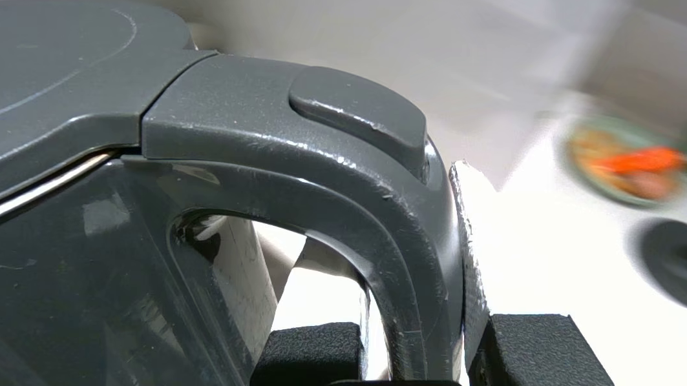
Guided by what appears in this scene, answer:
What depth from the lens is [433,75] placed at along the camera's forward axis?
0.458 meters

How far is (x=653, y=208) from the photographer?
0.608 metres

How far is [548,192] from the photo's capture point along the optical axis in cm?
62.8

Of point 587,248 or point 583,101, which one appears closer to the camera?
point 587,248

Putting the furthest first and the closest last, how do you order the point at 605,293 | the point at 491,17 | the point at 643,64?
the point at 643,64 → the point at 605,293 → the point at 491,17

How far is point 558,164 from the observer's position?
657 mm

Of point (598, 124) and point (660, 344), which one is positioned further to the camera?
point (598, 124)

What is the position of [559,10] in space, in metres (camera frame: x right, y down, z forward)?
(0.182, -0.153, 0.342)

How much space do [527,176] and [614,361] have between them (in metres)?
0.287

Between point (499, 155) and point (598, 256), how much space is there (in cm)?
23.8

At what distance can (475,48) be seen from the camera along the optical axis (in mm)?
408

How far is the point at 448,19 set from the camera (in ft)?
1.347

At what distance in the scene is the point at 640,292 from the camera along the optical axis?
51.7 centimetres

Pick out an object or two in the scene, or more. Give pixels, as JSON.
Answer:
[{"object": "electric kettle", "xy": [265, 120]}]

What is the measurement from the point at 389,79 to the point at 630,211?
43.4 centimetres

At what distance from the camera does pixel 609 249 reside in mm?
562

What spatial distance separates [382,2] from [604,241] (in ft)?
1.464

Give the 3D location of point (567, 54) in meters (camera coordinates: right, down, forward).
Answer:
(0.197, -0.122, 0.356)
